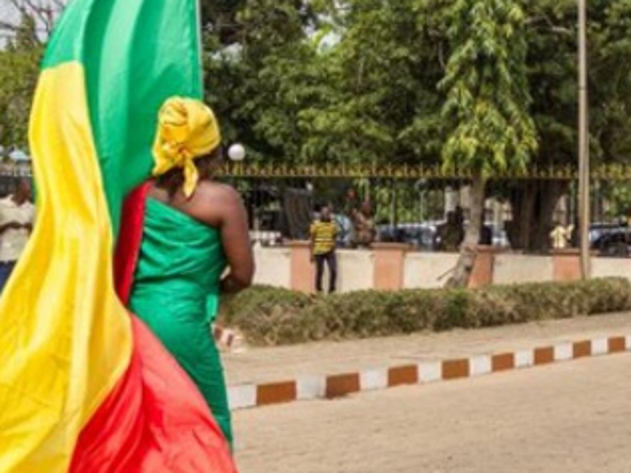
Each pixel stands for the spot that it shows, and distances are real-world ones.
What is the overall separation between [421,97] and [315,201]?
3402mm

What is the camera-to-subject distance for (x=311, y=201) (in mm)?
28824

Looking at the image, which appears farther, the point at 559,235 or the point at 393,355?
the point at 559,235

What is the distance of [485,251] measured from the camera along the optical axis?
26.9 metres

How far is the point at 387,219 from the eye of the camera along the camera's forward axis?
95.6ft

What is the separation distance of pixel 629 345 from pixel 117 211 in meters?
14.8

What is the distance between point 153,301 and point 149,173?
0.44 m

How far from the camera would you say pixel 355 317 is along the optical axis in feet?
57.1

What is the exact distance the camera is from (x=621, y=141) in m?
32.8

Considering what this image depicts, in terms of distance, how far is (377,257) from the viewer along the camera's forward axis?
27.3 m

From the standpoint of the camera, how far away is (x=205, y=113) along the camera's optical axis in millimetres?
4911

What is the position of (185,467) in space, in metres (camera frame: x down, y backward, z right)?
(0.66, -4.28, -0.37)

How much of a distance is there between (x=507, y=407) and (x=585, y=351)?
6096 mm

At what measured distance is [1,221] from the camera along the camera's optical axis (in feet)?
45.5

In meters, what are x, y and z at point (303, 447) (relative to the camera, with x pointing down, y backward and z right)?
(1.33, -9.49, -0.08)

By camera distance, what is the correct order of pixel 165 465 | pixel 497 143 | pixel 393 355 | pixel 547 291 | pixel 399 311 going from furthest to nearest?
pixel 497 143, pixel 547 291, pixel 399 311, pixel 393 355, pixel 165 465

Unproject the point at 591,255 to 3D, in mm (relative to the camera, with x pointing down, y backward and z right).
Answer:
(329, -26177, 4741)

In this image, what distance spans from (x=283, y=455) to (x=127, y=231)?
4487 millimetres

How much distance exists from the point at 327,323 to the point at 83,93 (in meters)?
12.2

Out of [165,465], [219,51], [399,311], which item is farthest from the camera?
[219,51]

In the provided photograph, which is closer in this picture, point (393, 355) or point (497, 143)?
point (393, 355)

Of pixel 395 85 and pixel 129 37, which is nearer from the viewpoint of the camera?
pixel 129 37

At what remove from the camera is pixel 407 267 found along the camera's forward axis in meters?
27.3
